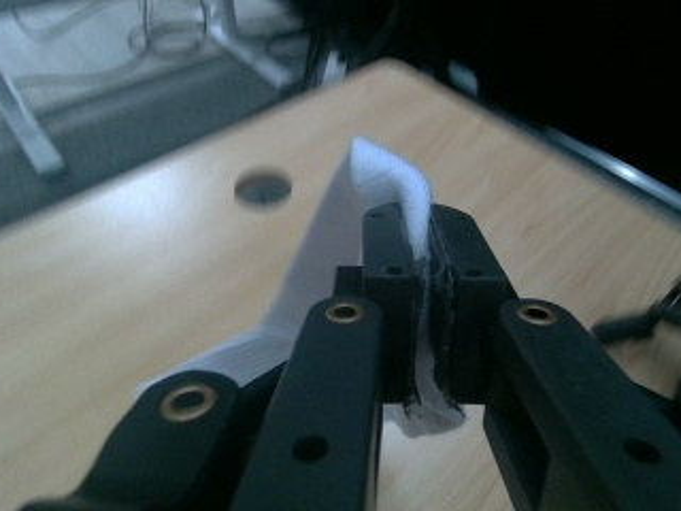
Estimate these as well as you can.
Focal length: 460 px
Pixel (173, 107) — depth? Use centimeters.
Approximately 168.0 centimeters.
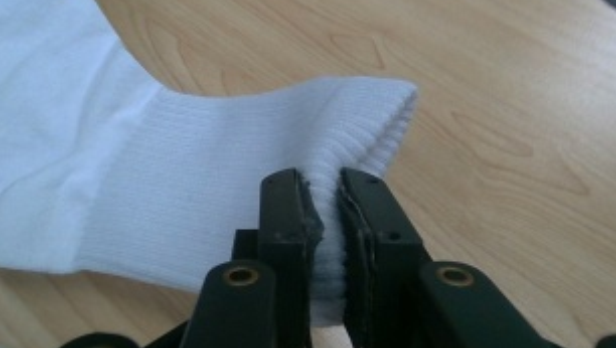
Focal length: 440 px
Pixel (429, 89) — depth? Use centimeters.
Approximately 20.3 centimeters.
